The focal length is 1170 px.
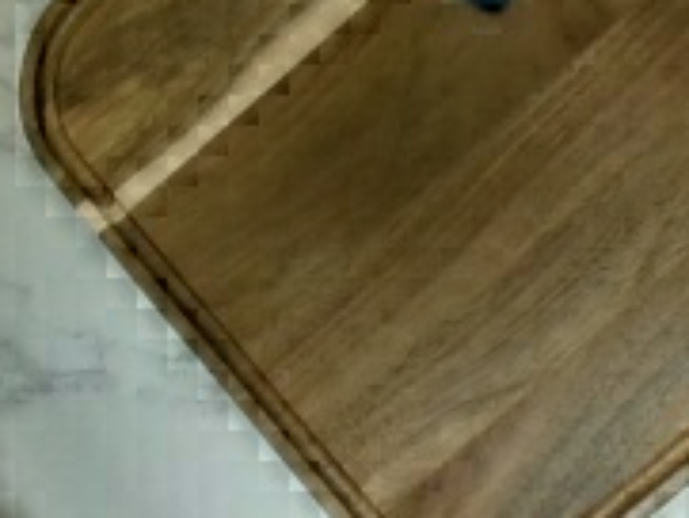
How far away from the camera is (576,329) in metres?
0.439

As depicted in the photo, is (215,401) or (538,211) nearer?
(538,211)

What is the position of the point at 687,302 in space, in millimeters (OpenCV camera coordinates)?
(129, 16, 433)

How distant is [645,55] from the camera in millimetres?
447

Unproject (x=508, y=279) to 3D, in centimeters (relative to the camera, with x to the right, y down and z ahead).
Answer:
(6.3, 0.8, 44.6)

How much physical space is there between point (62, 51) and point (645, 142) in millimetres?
239

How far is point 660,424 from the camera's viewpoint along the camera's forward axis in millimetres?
430

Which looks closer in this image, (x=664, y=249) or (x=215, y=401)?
(x=664, y=249)

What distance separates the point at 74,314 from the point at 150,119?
8.6cm

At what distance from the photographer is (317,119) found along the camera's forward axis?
1.532 ft

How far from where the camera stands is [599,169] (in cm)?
44.5

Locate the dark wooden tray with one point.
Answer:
[610, 268]

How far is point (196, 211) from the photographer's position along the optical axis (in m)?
0.473

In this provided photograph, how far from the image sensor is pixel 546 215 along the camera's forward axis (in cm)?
44.6

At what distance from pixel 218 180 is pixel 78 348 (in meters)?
0.092

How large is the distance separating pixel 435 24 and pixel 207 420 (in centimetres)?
18.2

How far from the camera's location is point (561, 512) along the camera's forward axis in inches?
17.03

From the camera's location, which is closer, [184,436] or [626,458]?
[626,458]
